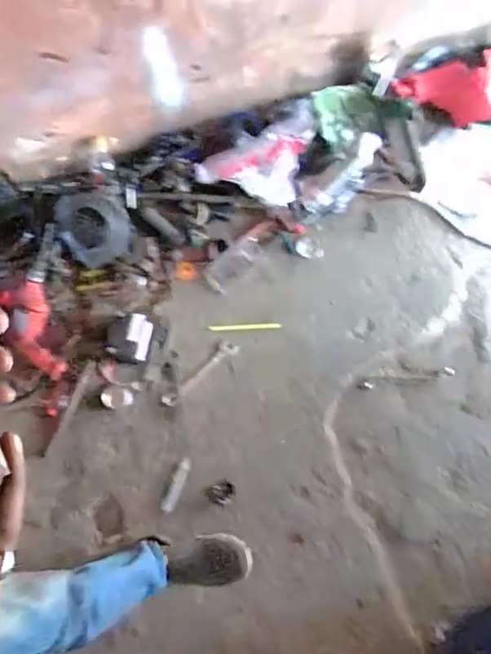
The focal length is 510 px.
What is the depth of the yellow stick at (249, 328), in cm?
132.0
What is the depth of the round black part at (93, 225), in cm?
127.1
